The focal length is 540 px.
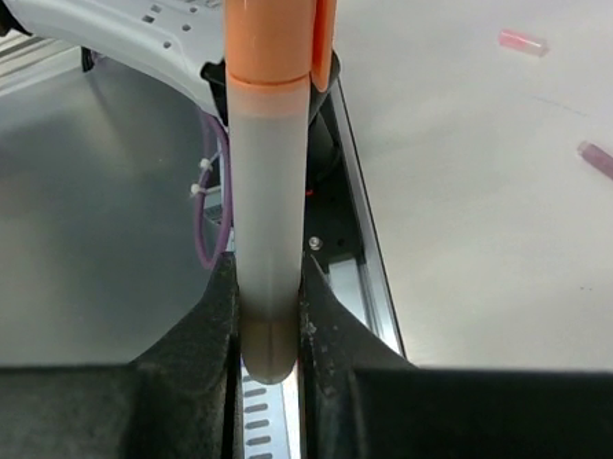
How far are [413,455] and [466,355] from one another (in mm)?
357

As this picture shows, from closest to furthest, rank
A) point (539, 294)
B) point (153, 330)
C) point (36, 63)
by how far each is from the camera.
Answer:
point (539, 294) < point (153, 330) < point (36, 63)

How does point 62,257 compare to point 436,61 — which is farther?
point 62,257

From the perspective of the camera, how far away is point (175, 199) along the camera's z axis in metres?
0.51

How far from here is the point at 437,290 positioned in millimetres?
396

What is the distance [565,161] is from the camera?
40.9 centimetres

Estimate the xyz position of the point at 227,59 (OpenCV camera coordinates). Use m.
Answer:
(-0.013, -0.028, 0.085)

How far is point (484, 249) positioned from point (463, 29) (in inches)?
8.78

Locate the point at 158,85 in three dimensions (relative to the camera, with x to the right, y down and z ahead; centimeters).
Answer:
(-16.7, -16.3, 59.1)

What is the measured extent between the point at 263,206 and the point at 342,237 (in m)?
0.33

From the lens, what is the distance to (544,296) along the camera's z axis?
1.220 ft

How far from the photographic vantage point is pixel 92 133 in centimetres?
59.0

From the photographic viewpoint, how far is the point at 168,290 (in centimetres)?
46.7

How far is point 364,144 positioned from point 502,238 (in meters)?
0.14

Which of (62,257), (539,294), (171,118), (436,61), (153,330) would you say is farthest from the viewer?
(171,118)

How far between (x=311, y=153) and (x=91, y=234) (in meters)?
0.24

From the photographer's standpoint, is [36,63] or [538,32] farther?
[36,63]

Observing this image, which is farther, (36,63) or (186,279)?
(36,63)

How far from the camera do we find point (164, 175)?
0.53 metres

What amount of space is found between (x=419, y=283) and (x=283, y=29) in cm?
34.2

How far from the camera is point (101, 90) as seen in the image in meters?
0.62

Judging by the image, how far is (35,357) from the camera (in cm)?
47.8

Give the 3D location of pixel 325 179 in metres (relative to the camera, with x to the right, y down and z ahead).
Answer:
(0.015, -0.043, 0.455)
